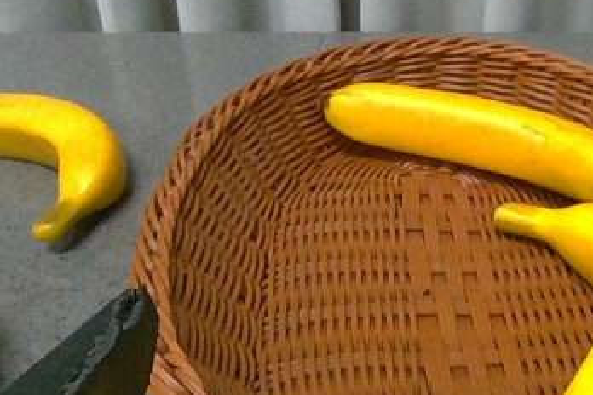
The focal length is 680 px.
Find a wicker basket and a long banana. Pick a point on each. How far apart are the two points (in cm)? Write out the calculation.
Wicker basket: at (367, 351), depth ≈ 28.8 cm
Long banana: at (552, 152), depth ≈ 35.4 cm
Gap across the image ≈ 12.9 cm
Depth gap = 35.4 - 28.8 = 6.6 cm
Total distance = sqrt(gap across the image^2 + depth gap^2) = sqrt(12.9^2 + 6.6^2) = 14.5 cm
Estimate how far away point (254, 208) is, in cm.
35.2
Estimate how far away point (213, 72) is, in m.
0.562
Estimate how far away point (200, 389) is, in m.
0.200
